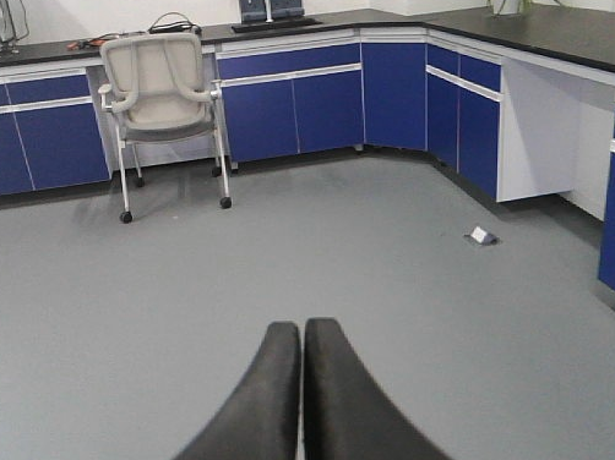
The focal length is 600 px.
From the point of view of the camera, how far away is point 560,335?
1.77 metres

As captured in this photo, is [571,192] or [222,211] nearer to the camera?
[571,192]

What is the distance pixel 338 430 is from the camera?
0.08 metres

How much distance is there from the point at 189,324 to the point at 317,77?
5.562 ft

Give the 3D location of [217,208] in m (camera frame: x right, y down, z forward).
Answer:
(-0.431, -0.103, 2.878)

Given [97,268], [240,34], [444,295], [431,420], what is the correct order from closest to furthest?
[431,420] < [444,295] < [97,268] < [240,34]

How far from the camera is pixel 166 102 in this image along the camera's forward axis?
105.34 inches

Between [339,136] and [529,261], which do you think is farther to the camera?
[339,136]

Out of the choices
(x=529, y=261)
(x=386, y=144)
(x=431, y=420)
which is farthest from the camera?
(x=386, y=144)

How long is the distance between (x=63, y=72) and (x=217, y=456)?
3155 millimetres

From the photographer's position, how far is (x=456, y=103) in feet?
8.91

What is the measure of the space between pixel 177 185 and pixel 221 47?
0.76m

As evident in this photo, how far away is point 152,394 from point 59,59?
1.89 meters

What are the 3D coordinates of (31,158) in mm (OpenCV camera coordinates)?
(-1391, -362, 3034)

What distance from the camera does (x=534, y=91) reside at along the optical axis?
2311 millimetres

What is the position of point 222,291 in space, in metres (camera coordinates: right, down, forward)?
(-0.303, 0.220, 2.156)

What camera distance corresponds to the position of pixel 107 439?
1.54m

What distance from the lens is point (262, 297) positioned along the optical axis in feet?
6.87

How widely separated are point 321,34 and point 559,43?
4.475 ft

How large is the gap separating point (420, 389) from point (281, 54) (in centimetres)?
202.9

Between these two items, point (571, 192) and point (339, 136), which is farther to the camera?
point (339, 136)

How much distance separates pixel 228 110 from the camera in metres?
3.15

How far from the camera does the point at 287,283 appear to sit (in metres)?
2.17
